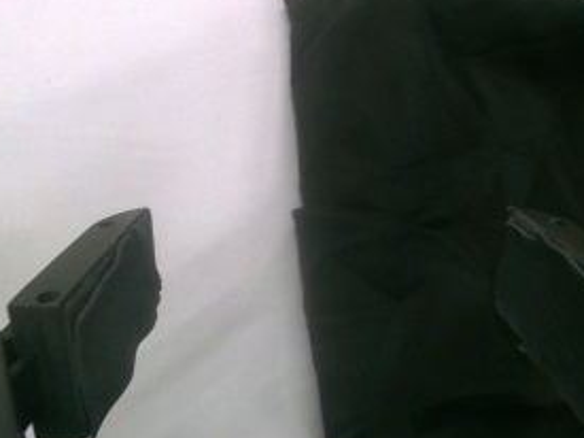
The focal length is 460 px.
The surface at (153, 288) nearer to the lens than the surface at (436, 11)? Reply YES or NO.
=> YES
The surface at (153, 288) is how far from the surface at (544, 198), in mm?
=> 163 mm
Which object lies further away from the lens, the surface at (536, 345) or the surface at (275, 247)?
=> The surface at (275, 247)
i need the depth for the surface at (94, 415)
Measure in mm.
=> 69 mm
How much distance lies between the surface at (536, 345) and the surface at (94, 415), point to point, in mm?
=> 75 mm
